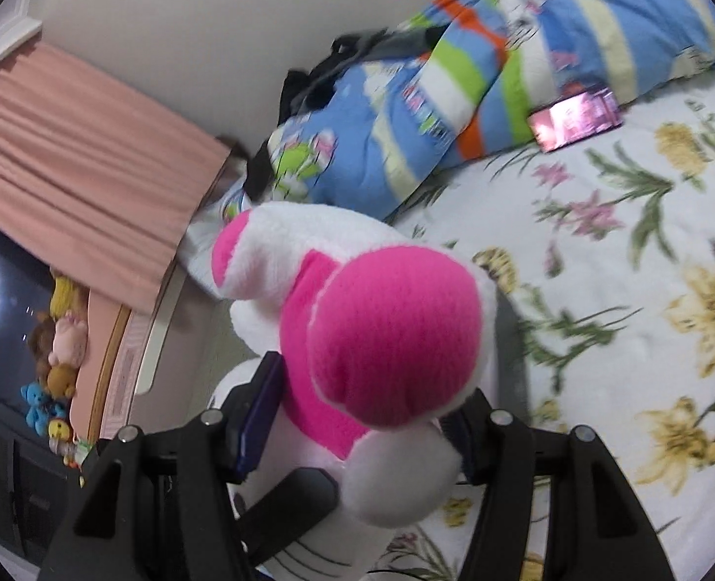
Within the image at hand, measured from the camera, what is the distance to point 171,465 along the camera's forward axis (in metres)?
0.063

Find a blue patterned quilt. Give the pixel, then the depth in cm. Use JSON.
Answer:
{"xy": [453, 84], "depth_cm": 38.3}

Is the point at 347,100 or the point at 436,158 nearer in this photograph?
the point at 436,158

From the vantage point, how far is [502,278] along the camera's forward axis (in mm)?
376

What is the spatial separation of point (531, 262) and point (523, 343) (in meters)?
0.111

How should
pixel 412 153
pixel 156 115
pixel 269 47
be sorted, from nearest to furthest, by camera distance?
pixel 412 153
pixel 269 47
pixel 156 115

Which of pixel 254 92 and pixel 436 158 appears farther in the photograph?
pixel 254 92

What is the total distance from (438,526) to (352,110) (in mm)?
748

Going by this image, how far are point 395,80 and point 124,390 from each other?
3.795 ft

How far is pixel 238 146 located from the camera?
1232 millimetres

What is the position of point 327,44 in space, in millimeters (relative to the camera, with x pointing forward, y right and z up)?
(785, -105, 849)

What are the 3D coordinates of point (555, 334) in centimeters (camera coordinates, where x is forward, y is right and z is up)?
(29.1, 22.7, -5.2)

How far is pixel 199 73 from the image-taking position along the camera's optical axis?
86.7cm

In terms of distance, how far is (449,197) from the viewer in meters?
0.516

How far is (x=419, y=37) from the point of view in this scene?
530mm

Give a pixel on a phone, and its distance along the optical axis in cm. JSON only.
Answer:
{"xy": [576, 118], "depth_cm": 31.2}

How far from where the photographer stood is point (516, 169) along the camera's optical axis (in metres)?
0.416

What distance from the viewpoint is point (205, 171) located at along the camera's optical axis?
108.1cm

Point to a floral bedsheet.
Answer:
[625,280]

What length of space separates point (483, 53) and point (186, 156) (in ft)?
3.789
